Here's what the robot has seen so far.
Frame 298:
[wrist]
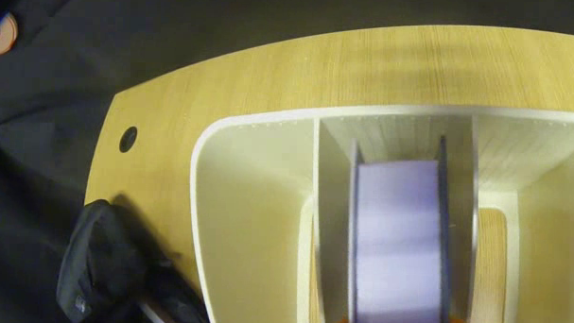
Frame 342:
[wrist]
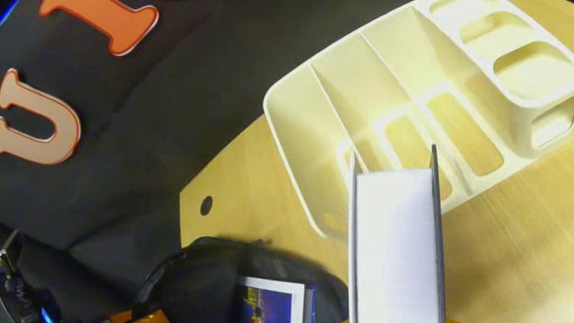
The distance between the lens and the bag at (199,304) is 36 cm.
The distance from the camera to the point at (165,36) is 48 cm.
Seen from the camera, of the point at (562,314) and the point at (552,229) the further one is the point at (552,229).
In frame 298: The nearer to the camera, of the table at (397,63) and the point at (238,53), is the table at (397,63).
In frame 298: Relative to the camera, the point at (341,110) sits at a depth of 15 cm.
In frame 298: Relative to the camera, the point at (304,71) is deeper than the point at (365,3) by 8 cm.
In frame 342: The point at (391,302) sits 9 cm from the camera.
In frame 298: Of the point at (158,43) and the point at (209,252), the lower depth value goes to the point at (209,252).
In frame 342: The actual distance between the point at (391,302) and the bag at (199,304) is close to 35 cm.
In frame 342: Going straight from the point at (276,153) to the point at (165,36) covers 36 cm.
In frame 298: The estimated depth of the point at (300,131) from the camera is 17 cm.
